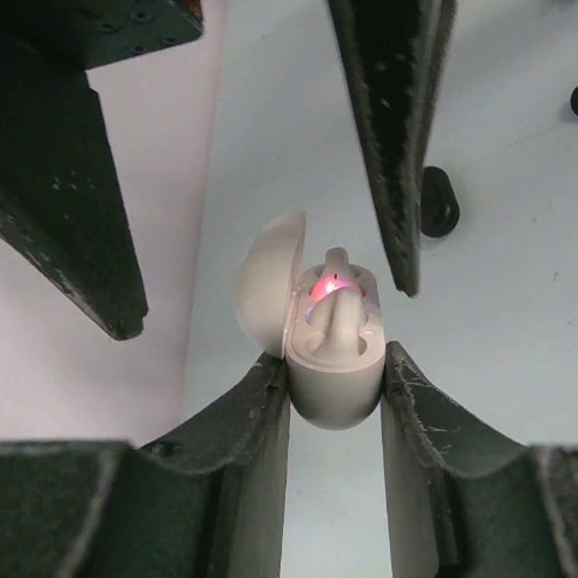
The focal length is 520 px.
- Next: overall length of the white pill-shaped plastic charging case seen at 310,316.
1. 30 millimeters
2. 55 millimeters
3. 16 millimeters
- 2
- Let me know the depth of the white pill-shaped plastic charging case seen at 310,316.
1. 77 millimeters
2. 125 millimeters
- 2
